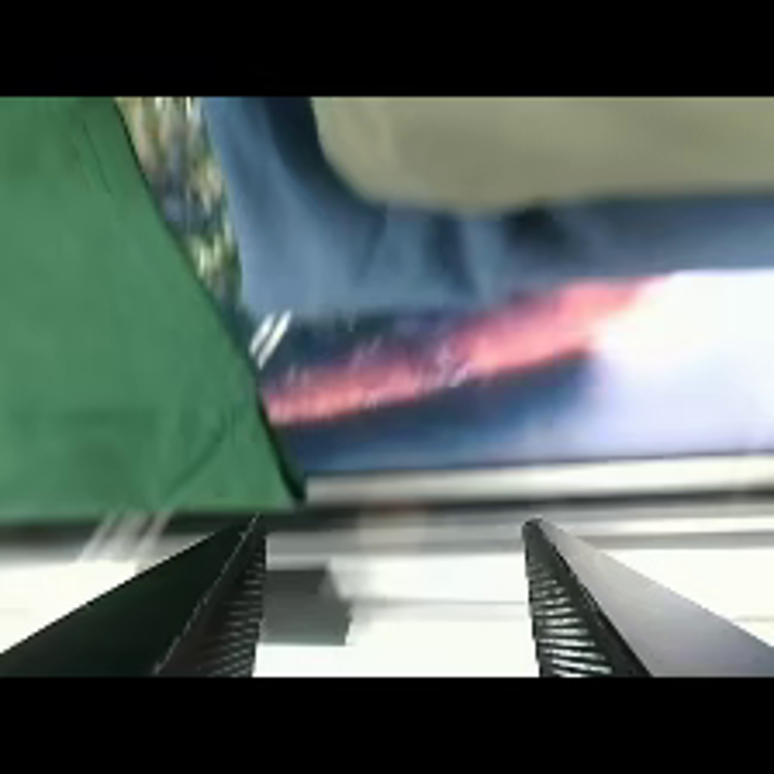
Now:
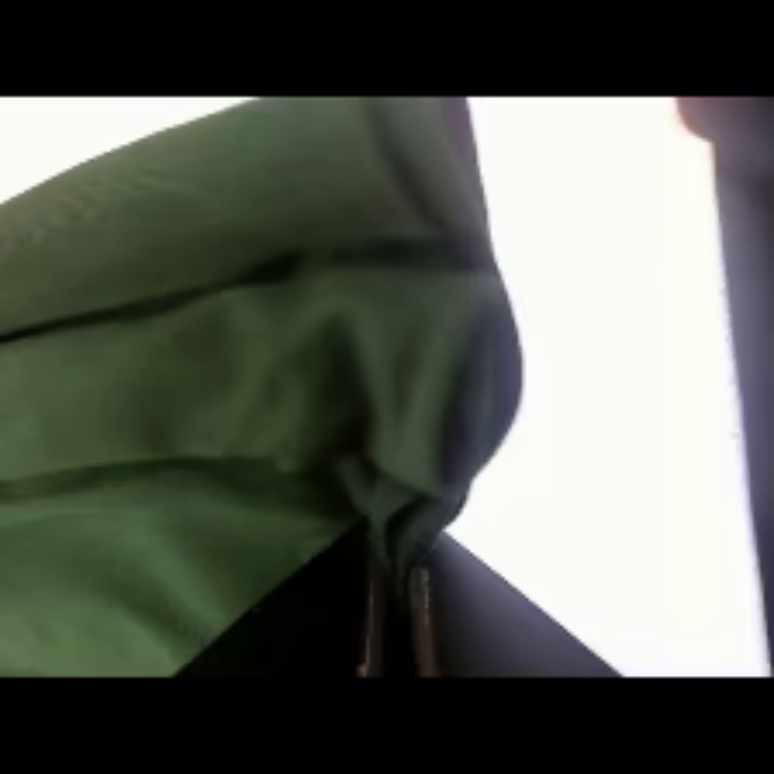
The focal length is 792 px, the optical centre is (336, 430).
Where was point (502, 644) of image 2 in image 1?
on the gripper
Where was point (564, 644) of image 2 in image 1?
on the gripper
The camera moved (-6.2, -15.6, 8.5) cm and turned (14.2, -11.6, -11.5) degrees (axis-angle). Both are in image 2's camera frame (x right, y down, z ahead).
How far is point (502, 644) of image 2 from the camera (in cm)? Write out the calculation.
In image 1: it moves with the camera, so can't triangulate
Estimated depth ~ 11.1 cm
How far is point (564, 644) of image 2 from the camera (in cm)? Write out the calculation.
In image 1: it moves with the camera, so can't triangulate
Estimated depth ~ 11.2 cm
